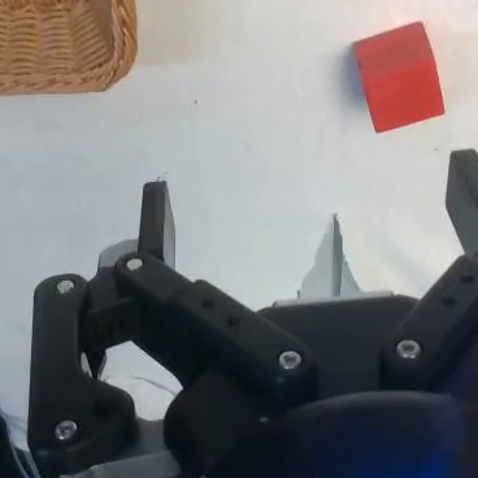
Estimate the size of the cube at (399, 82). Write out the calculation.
True size: about 6.9 cm
Endpoints: (384, 31), (412, 123)
Size in the image = sqrt((412 - 384)^2 + (123 - 31)^2) = 96 px
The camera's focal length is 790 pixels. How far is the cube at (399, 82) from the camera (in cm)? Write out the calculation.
Distance = focal length * true size / size in the image = 790 * 6.9 / 96 = 56.8 cm
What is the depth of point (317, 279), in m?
0.752
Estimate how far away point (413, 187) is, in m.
0.673
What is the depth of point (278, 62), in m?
0.588
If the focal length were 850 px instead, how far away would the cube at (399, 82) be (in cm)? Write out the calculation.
Distance = focal length * true size / size in the image = 850 * 6.9 / 96 = 61.1 cm
